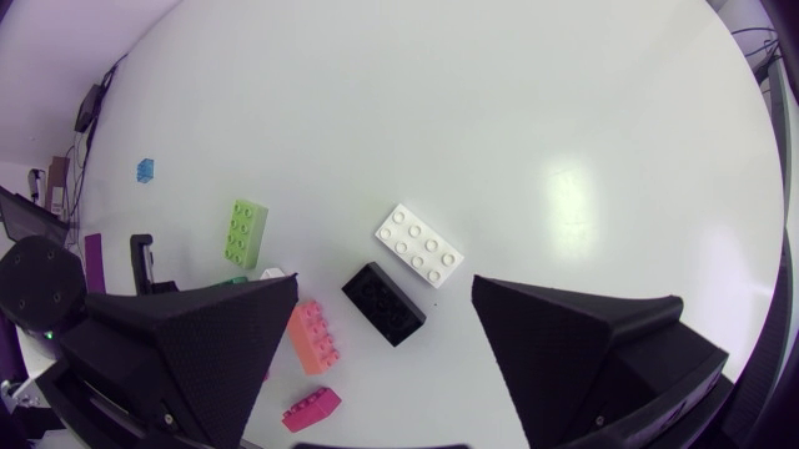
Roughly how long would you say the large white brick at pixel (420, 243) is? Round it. Roughly 6 centimetres at its longest.
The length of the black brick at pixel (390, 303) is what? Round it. close to 6 centimetres
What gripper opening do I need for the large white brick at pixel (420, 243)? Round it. Probably around 3 centimetres.
